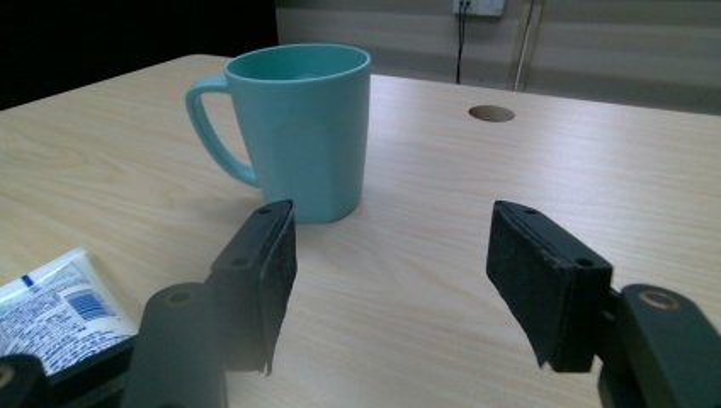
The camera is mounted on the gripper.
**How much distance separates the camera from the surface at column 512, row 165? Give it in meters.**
Approximately 0.313 m.

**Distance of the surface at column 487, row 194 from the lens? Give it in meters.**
It's about 0.278 m away.

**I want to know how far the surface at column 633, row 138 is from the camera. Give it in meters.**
Close to 0.347 m.

